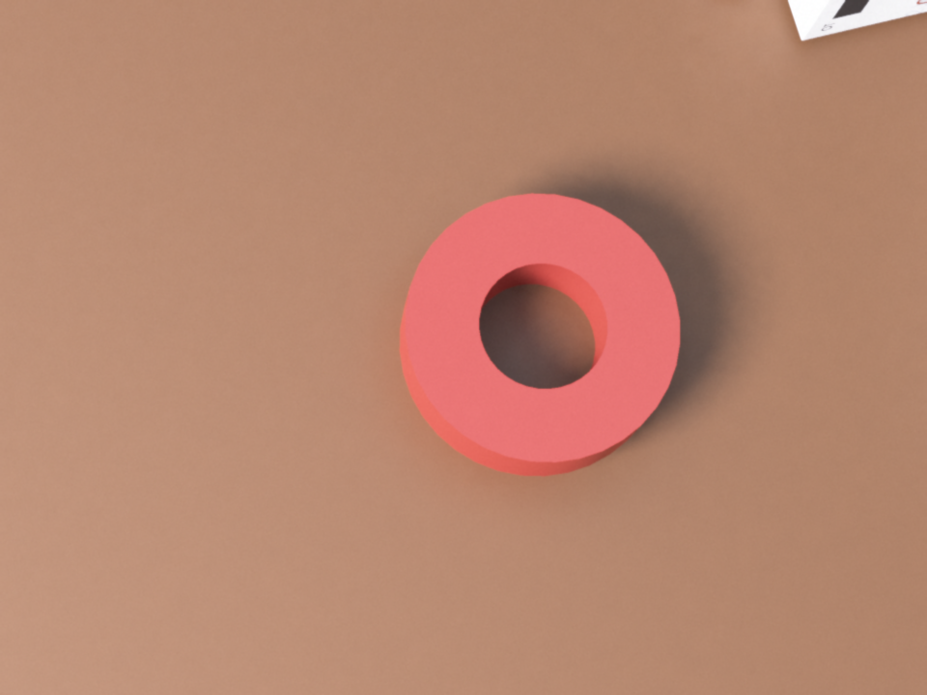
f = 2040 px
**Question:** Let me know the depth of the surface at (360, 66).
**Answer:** About 53.3 cm.

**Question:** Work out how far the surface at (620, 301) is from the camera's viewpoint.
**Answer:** About 50.5 cm.

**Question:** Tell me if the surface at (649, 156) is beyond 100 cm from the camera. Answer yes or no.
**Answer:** No.

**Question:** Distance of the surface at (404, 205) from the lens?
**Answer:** About 52.5 cm.

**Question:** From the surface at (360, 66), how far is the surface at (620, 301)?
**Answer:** About 9.5 cm.

